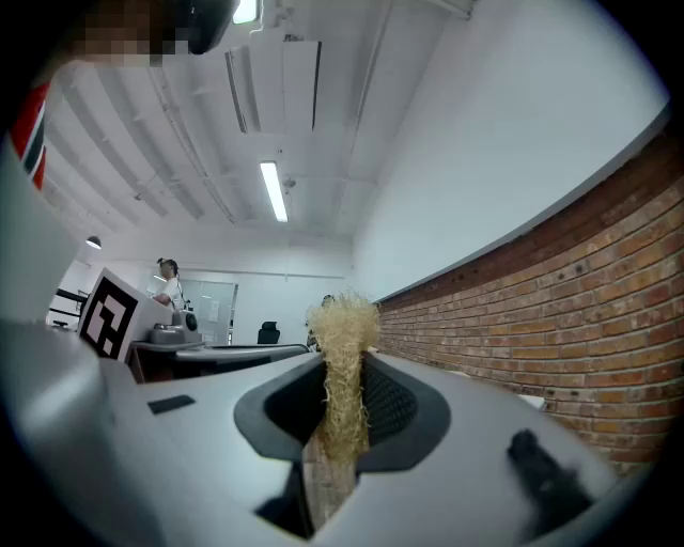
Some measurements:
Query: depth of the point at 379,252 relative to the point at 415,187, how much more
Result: ~2.7 feet
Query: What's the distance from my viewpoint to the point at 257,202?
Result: ~9.4 feet
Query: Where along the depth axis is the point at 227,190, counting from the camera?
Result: ~8.2 feet
